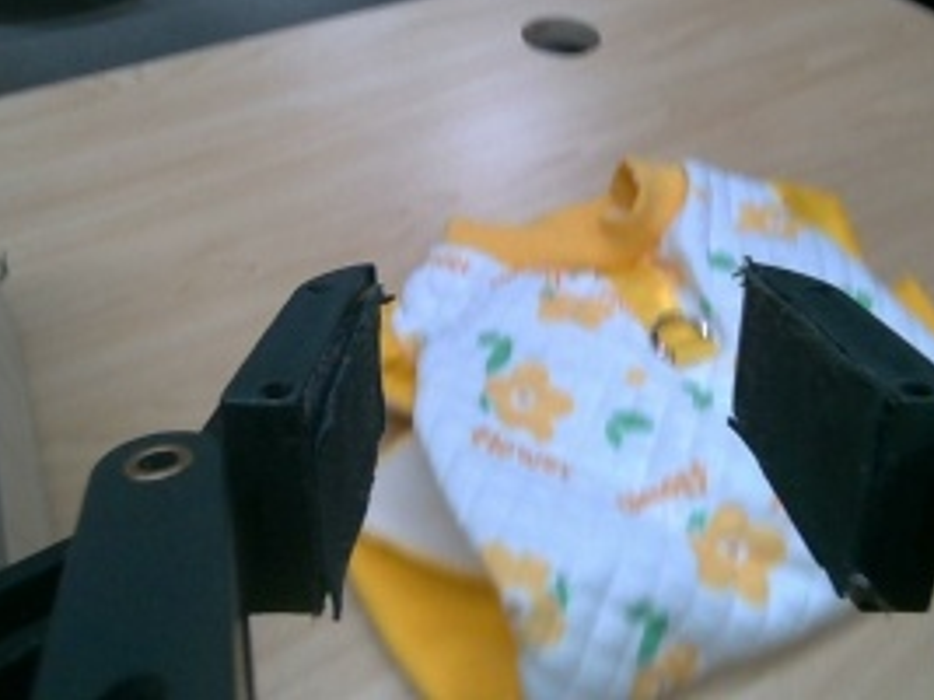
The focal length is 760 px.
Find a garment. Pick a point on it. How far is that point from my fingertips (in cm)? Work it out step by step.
Where the fingertips would meet: at (548, 330), depth ≈ 11.4 cm
Garment: at (627, 575), depth ≈ 19.7 cm
Forward = object depth − fingertip depth = 19.7 − 11.4 = 8.3 cm
Right of the fingertips ≈ 2.8 cm
Down from the fingertips ≈ 6.9 cm
Straight-line distance = √(forward² + right² + down²) = √(8.3² + 2.8² + 6.9²) = 11.2 cm
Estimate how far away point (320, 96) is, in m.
0.412
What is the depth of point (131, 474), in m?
0.064
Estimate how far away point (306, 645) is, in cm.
21.6
